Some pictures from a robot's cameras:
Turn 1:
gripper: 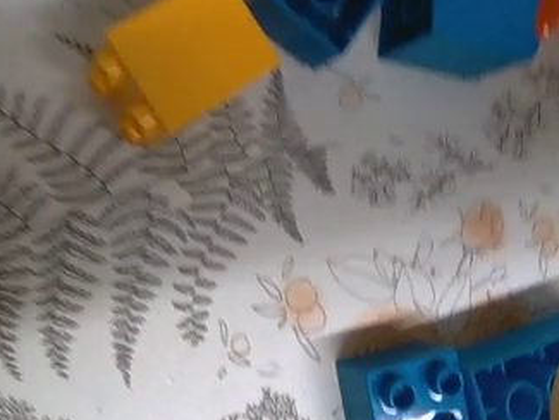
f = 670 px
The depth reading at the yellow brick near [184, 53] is 6.8 inches.
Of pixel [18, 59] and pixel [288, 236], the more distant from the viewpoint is pixel [288, 236].
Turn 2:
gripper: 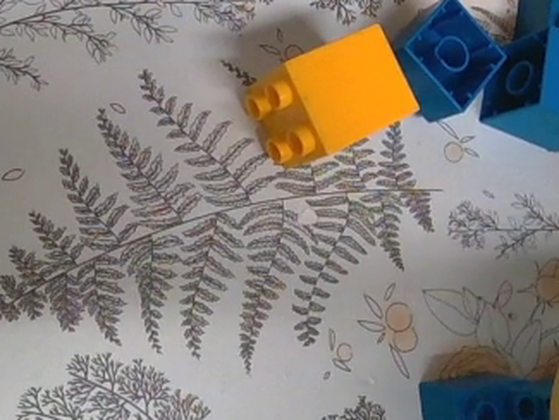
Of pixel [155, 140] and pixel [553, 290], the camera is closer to pixel [155, 140].
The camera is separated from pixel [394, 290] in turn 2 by 9.7 inches.
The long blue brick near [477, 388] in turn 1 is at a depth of 8.4 inches.
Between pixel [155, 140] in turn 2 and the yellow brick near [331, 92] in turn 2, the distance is 2.3 inches.
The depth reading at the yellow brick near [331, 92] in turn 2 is 8.2 inches.
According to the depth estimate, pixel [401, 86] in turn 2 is 8.6 inches from the camera.
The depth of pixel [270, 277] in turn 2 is 9.0 inches.
